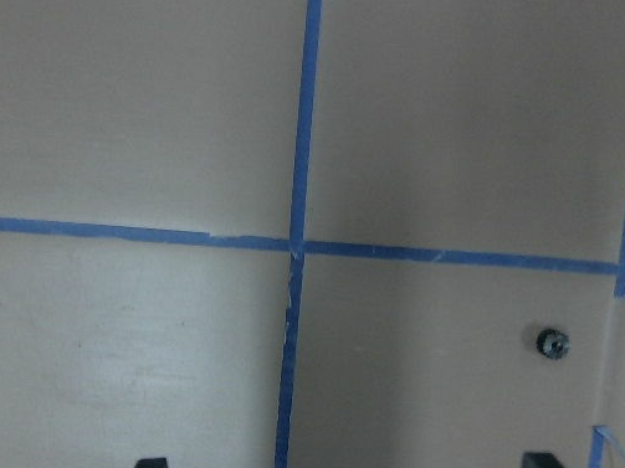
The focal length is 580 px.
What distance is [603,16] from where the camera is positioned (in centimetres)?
42.1

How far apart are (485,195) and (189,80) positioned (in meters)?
0.226

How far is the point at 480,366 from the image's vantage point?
1.416 ft

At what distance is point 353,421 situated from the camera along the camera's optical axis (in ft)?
1.406

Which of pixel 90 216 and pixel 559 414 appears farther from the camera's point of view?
pixel 559 414

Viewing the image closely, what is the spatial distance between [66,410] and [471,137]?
356 millimetres

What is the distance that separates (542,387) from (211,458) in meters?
0.255

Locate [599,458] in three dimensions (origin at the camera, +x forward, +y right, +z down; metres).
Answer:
(0.442, 0.221, 0.174)

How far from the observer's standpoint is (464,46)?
0.416 meters

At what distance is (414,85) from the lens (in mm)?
416

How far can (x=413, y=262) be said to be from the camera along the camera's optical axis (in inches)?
16.68

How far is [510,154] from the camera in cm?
42.3

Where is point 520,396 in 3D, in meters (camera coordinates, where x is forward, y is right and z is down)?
(0.435, 0.157, 0.123)

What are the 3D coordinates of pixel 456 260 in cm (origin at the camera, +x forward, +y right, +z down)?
(42.5, 10.6, 1.9)

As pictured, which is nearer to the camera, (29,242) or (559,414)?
(29,242)

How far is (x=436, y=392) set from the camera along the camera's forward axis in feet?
1.414

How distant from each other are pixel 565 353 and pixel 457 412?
0.091m

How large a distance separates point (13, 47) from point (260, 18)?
6.76 inches

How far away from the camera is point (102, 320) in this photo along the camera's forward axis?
1.353 feet

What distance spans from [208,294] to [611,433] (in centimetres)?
32.6
